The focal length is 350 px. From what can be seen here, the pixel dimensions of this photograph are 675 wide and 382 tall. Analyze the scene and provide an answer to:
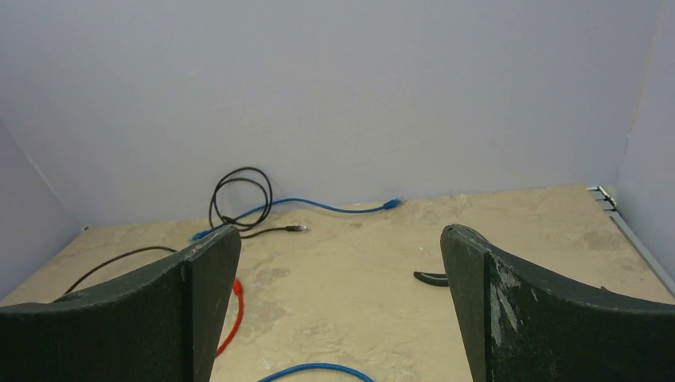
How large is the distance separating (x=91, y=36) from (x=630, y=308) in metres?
0.802

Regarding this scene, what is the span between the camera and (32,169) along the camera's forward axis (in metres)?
0.789

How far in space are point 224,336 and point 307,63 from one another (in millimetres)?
444

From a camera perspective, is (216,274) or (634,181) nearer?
(216,274)

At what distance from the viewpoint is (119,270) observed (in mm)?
675

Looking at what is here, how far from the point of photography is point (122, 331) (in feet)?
0.229

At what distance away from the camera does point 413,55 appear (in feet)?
1.780

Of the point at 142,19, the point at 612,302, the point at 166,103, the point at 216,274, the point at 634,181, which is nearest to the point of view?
the point at 612,302

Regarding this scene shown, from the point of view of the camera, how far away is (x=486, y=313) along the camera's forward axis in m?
0.103

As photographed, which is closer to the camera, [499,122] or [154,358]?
[154,358]

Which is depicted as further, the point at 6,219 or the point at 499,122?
the point at 6,219

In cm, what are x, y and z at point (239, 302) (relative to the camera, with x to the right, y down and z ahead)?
(-16.1, 16.5, 53.3)

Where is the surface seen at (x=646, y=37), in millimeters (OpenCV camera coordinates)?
(422, -221, 477)

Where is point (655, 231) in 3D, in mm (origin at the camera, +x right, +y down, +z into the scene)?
(448, 51, 492)

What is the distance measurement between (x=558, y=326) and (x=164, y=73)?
71.4cm

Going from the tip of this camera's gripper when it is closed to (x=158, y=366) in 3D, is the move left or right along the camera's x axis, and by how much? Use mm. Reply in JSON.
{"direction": "left", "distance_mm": 43}

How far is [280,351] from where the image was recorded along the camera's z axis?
450 mm

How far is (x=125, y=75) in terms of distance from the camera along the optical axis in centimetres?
63.9

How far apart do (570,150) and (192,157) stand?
0.711 m

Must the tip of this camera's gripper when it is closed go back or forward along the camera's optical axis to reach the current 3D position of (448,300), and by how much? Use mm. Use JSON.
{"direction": "forward", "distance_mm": 313}

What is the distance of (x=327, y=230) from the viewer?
64.8 cm

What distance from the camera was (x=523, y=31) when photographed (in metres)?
0.500

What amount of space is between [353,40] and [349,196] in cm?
29.3

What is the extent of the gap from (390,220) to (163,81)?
49.1 centimetres

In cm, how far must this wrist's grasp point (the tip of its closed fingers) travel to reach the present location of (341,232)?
48.7

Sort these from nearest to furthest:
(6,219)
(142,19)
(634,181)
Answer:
(634,181) → (142,19) → (6,219)

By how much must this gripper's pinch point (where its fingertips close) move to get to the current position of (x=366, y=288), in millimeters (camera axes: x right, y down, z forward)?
(35, 110, 361)
